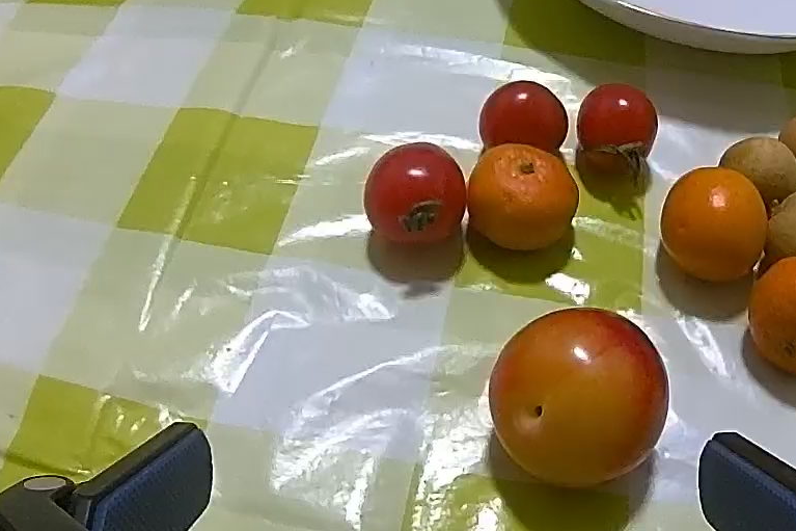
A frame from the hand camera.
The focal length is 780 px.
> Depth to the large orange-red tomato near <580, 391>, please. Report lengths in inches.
Around 7 in
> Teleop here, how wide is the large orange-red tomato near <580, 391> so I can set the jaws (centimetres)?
Around 4 cm
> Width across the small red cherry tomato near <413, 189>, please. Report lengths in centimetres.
Around 3 cm
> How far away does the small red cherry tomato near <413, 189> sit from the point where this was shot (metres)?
Around 0.22 m
